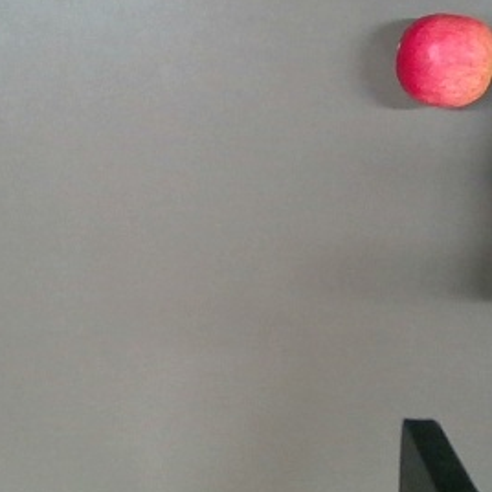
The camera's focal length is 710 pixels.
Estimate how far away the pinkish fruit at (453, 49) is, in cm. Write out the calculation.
Real span ≈ 7.0 cm
Endpoints: (453, 15), (453, 107)
Apparent span = 107 − 15 = 92 px
Distance = focal length × real span ÷ apparent span = 710 × 7.0 ÷ 92 = 54.0 cm
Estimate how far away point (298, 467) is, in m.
0.683
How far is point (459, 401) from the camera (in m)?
0.663
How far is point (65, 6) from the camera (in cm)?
61.2
